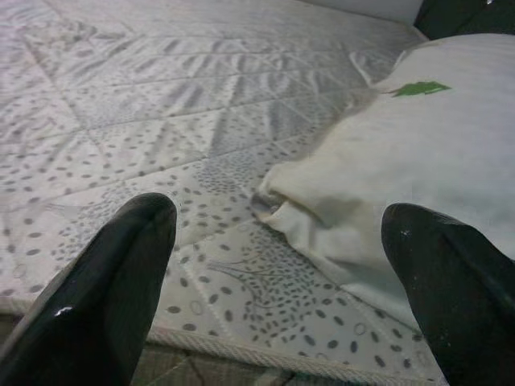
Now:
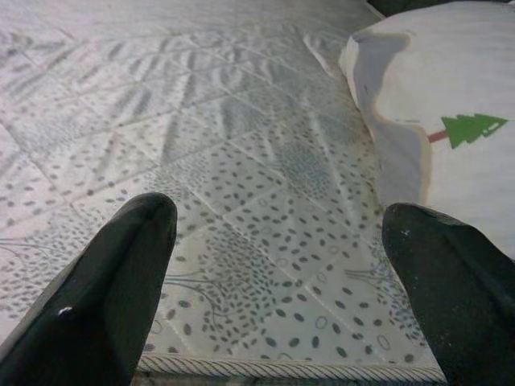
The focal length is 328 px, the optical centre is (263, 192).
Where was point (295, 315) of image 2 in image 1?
[335, 318]
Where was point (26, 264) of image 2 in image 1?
[80, 231]
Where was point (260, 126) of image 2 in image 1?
[305, 132]
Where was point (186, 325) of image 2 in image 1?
[227, 311]
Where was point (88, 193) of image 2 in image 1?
[140, 174]
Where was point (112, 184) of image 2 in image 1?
[162, 168]
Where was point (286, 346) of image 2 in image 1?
[325, 347]
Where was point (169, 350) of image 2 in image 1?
[210, 332]
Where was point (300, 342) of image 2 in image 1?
[339, 345]
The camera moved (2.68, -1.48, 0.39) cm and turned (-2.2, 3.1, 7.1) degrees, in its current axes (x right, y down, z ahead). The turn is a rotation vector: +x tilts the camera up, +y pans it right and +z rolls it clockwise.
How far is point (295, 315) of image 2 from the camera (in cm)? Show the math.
In image 1: (335, 318)
Lens distortion: small
With the camera's turn undone = (335, 318) rotated by (2.2, -3.1, -7.1) degrees = (330, 294)
Disparity in x = 330 - 295 = 35 px
Pixels from centre = 330 - 263 = 67 px
Depth = (focal length * move right - pixels from centre * move ahead) / disparity = (328 * 2.68 - 67 * 0.39) / 35 = (879.04 - 26.13) / 35 = 852.91 / 35 = 24.4 cm
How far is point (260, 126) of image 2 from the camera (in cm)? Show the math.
In image 1: (305, 132)
Lens distortion: small
With the camera's turn undone = (305, 132) rotated by (2.2, -3.1, -7.1) degrees = (279, 116)
Disparity in x = 279 - 260 = 19 px
Pixels from centre = 279 - 263 = 16 px
Depth = (focal length * move right - pixels from centre * move ahead) / disparity = (328 * 2.68 - 16 * 0.39) / 19 = (879.04 - 6.24) / 19 = 872.8 / 19 = 45.9 cm
